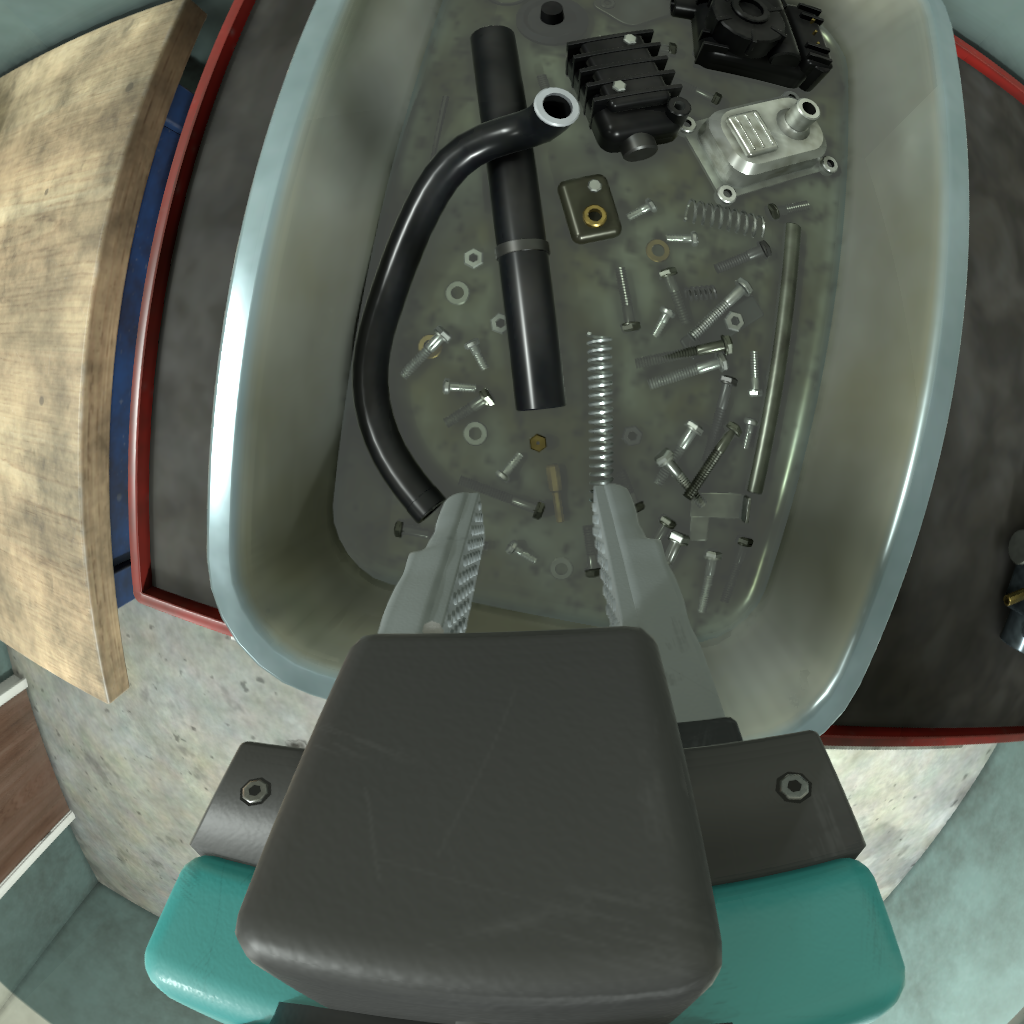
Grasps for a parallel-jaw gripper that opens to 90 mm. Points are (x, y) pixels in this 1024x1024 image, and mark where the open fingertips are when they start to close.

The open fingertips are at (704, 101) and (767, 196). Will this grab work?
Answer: Yes

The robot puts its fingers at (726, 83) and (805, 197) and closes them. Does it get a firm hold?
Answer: Yes

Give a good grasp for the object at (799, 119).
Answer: [[734, 89], [792, 193]]

